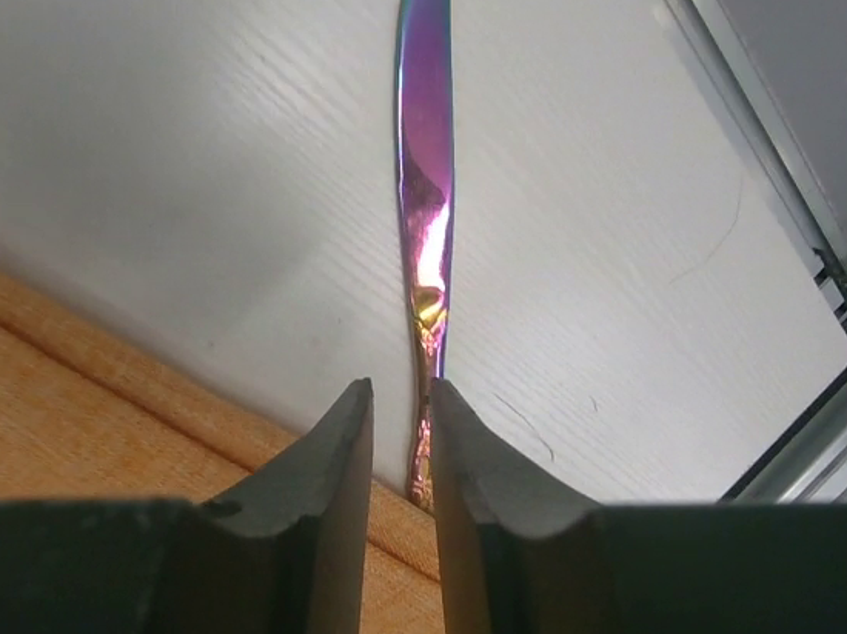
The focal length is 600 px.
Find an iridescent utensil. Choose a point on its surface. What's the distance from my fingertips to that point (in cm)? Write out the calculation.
Where the fingertips would meet: pixel (398, 394), depth ~ 14.9 cm
Iridescent utensil: pixel (424, 88), depth ~ 18.6 cm
Forward = object depth - fingertip depth = 18.6 - 14.9 = 3.7 cm
Right of the fingertips ~ 0.8 cm
Down from the fingertips ~ -9.1 cm
Total distance = sqrt(forward**2 + right**2 + down**2) = sqrt(3.7**2 + 0.8**2 + (-9.1)**2) = 9.9 cm
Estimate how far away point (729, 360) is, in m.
0.274
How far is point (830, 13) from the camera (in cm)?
21.4
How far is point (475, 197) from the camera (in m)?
0.206
